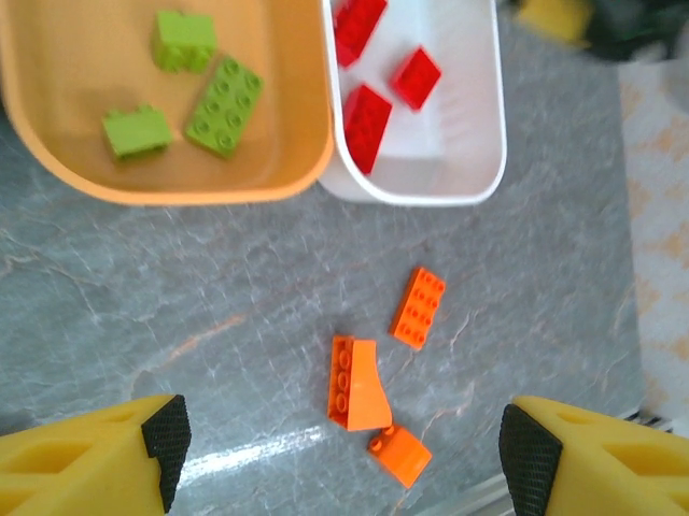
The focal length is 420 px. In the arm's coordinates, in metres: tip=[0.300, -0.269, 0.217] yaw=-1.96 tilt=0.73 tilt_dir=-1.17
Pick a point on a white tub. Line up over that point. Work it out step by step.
White tub: at (444, 155)
Where the gripper would land: (174, 328)
Gap right in the image ≈ 0.226 m
Gap up in the image ≈ 0.139 m
Image right, in the arm's axes = (cos(yaw), sin(yaw)) = (cos(-1.96), sin(-1.96)) = (-0.379, -0.925)
Image up, in the arm's axes = (-sin(yaw), cos(yaw)) = (0.925, -0.379)
Move = gap right × image right + gap up × image up = 0.226 × (-0.379, -0.925) + 0.139 × (0.925, -0.379) = (0.043, -0.262) m
New position = tip + move = (0.300, -0.269) + (0.043, -0.262) = (0.343, -0.531) m
Length of the move = √(0.043² + (-0.262)²) = 0.266 m
Lined up before moving (within 0.02 m)? 0.266 ≥ 0.02, so no
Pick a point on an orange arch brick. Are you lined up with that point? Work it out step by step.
Orange arch brick: at (357, 400)
Where the gripper would land: (174, 328)
Gap right in the image ≈ 0.117 m
Gap up in the image ≈ -0.057 m
Image right, in the arm's axes = (cos(yaw), sin(yaw)) = (cos(-1.96), sin(-1.96)) = (-0.379, -0.925)
Image up, in the arm's axes = (-sin(yaw), cos(yaw)) = (0.925, -0.379)
Move = gap right × image right + gap up × image up = 0.117 × (-0.379, -0.925) + (-0.057) × (0.925, -0.379) = (-0.097, -0.087) m
New position = tip + move = (0.300, -0.269) + (-0.097, -0.087) = (0.203, -0.356) m
Length of the move = √((-0.097)² + (-0.087)²) = 0.130 m
Lined up (within 0.02 m)? 0.130 ≥ 0.02, so no
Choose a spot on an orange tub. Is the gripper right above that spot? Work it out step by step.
Orange tub: at (75, 56)
Where the gripper would land: (174, 328)
Gap right in the image ≈ -0.057 m
Gap up in the image ≈ 0.163 m
Image right, in the arm's axes = (cos(yaw), sin(yaw)) = (cos(-1.96), sin(-1.96)) = (-0.379, -0.925)
Image up, in the arm's axes = (-sin(yaw), cos(yaw)) = (0.925, -0.379)
Move = gap right × image right + gap up × image up = -0.057 × (-0.379, -0.925) + 0.163 × (0.925, -0.379) = (0.172, -0.009) m
New position = tip + move = (0.300, -0.269) + (0.172, -0.009) = (0.472, -0.278) m
Length of the move = √(0.172² + (-0.009)²) = 0.172 m
Lined up (within 0.02 m)? 0.172 ≥ 0.02, so no
